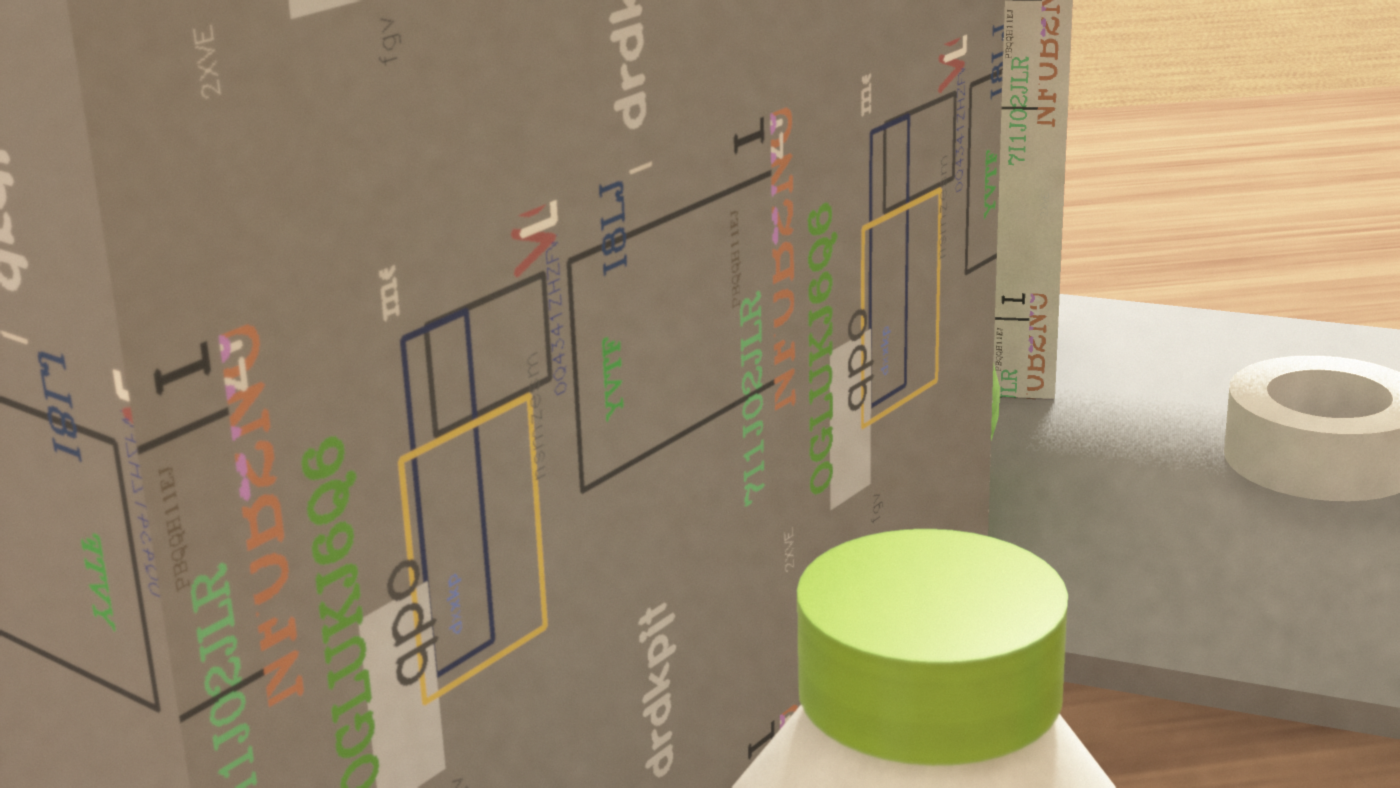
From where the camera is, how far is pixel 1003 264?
0.565 meters

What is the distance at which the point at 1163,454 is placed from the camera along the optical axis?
0.545m

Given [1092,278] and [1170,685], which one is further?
[1092,278]

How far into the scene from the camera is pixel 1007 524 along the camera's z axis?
51.0 cm

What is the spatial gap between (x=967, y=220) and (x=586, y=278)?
0.111 meters

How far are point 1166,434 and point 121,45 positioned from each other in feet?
1.286

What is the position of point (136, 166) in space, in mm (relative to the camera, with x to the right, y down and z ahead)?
(-62, -25, 223)

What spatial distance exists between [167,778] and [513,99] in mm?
99

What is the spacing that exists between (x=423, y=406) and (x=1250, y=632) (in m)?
0.255

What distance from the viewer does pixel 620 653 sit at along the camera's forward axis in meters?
0.319

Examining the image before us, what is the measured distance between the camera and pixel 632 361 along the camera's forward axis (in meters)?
0.304

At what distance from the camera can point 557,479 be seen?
296mm

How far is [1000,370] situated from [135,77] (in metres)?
0.388

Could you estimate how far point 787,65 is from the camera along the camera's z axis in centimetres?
31.9

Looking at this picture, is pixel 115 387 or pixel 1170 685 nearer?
pixel 115 387

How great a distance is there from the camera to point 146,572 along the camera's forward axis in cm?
24.0

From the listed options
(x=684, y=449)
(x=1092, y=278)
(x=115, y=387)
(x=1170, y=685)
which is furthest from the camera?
(x=1092, y=278)

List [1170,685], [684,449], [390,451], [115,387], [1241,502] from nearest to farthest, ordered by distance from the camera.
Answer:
[115,387] → [390,451] → [684,449] → [1170,685] → [1241,502]

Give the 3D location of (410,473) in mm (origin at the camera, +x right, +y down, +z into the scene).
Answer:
(-39, 11, 270)

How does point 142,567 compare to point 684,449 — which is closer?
point 142,567

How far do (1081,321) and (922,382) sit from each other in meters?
0.270

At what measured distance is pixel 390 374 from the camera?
0.263m

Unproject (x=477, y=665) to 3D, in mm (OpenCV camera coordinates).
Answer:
(-32, 39, 291)
